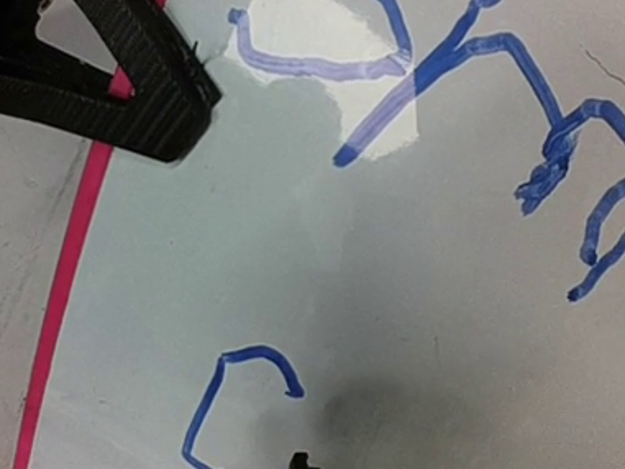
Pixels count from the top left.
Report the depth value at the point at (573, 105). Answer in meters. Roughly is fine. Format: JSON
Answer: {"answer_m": 0.10}
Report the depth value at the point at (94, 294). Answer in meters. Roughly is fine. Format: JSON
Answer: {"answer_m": 0.14}
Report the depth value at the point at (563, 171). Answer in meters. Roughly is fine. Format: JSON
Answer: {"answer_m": 0.11}
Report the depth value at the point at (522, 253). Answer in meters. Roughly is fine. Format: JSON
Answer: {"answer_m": 0.11}
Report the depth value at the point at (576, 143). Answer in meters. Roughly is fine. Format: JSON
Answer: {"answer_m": 0.10}
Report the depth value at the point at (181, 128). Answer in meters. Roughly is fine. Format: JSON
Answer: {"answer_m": 0.12}
